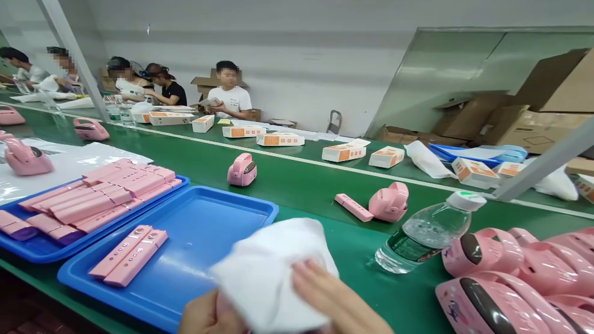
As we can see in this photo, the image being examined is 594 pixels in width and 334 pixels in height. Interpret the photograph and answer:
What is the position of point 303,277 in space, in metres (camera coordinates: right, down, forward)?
(0.006, 0.132, 0.159)

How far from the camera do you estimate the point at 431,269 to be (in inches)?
14.84

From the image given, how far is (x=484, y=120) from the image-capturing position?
2.62 meters

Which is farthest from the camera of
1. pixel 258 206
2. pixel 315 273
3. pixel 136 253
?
pixel 258 206

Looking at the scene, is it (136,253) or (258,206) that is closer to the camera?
(136,253)

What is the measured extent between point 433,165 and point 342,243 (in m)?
0.79

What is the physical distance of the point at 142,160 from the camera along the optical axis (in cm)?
58.2

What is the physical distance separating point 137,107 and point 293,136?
1.22 meters

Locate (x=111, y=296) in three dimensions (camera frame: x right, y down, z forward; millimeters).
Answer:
(-254, 236, 200)

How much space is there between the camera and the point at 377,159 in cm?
90.6

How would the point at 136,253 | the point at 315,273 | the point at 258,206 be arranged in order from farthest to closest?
the point at 258,206, the point at 136,253, the point at 315,273

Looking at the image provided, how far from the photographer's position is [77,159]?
0.53m

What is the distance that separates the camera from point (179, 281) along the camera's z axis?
10.12 inches

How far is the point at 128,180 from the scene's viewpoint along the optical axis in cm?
39.5

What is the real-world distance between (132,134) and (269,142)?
85.3 cm

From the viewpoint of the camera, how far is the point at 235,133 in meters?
1.05

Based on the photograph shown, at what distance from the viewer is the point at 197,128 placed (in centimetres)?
106.1

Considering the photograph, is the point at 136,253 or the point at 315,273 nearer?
the point at 315,273

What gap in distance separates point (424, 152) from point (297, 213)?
0.83 metres

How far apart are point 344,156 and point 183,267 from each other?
0.80 meters

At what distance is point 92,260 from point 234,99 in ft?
6.25

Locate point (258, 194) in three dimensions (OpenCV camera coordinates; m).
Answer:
(-0.119, 0.112, 0.555)

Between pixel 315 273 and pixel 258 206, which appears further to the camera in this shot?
pixel 258 206
